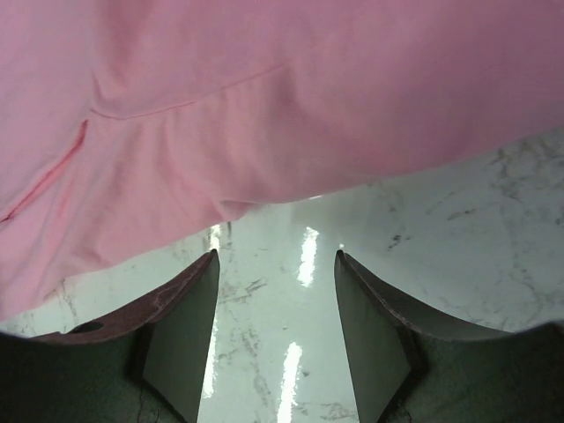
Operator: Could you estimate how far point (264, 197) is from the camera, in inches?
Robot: Somewhere near 7.0 in.
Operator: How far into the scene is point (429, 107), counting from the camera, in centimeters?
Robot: 13.0 cm or so.
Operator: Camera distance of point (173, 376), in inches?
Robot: Approximately 3.4 in.
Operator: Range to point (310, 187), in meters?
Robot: Somewhere near 0.164 m.
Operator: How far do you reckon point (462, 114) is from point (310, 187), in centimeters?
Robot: About 6.9 cm, straight-line.
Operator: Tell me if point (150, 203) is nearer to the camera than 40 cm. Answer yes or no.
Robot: yes
